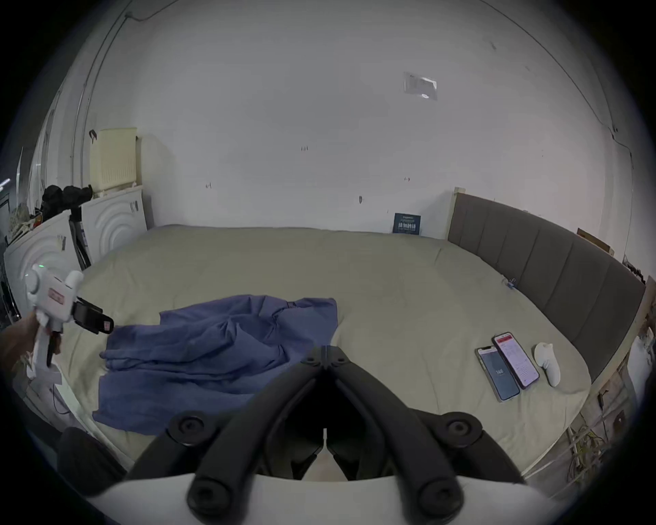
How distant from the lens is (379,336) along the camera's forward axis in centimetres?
38.0

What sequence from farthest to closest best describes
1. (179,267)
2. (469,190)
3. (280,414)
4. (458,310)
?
(469,190) > (179,267) > (458,310) > (280,414)

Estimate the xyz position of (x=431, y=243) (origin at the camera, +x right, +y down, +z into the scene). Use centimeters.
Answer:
(56.0, -10.7, 95.8)

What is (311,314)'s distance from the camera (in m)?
0.372

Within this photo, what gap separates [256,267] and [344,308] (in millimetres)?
332

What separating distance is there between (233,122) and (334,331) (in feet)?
4.108

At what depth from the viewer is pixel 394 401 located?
5.8cm

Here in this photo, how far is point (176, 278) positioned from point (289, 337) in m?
0.472

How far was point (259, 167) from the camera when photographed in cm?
101.2

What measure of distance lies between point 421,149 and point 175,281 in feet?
4.414

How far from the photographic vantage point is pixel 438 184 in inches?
40.31

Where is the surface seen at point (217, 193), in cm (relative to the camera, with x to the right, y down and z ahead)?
(-71.5, -44.9, 107.0)

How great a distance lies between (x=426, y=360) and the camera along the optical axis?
0.318 m

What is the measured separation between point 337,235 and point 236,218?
664 mm

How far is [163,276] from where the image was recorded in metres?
0.504

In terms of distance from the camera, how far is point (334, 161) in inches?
39.31

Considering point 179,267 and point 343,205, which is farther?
point 343,205

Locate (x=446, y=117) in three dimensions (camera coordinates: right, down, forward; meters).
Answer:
(0.735, -0.904, 0.829)

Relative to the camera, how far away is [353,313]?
44.1 centimetres

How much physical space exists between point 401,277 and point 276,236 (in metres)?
0.635

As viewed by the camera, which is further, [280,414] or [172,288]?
[172,288]

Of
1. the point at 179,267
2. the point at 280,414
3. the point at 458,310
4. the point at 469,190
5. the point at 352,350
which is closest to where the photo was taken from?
the point at 280,414
